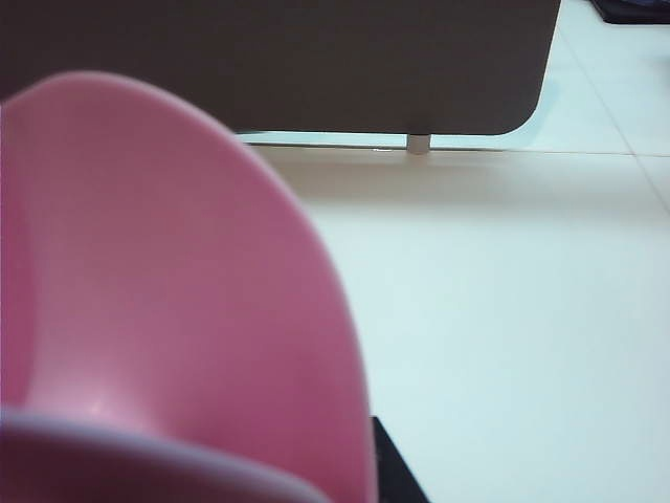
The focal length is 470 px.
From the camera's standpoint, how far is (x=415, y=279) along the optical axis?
0.35m

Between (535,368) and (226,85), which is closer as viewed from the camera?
(535,368)

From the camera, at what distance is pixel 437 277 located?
35.0cm

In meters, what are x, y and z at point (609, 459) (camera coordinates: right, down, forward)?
(0.136, 0.106, 0.242)

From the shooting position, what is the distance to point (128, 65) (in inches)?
18.52

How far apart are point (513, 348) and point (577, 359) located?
0.120 feet

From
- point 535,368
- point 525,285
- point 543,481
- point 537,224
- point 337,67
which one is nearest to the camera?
point 543,481

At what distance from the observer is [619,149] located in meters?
0.48

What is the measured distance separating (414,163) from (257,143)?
6.81 inches

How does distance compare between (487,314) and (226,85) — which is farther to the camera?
(226,85)

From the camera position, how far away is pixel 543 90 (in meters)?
0.59

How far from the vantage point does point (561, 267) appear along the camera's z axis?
35.1cm

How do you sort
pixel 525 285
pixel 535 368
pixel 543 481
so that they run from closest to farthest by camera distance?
pixel 543 481 < pixel 535 368 < pixel 525 285

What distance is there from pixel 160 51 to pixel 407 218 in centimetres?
28.6

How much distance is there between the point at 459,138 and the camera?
507 mm

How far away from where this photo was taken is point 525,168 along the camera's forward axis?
459 millimetres

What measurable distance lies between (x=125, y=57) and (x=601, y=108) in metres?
0.52

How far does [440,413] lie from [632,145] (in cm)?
37.9

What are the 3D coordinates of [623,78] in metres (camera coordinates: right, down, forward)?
(0.363, -0.221, 0.614)

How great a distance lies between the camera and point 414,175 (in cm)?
45.9

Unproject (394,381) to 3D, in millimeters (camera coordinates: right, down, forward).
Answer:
(32, 79, 284)

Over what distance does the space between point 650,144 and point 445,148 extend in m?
0.20

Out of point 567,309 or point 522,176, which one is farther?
point 522,176
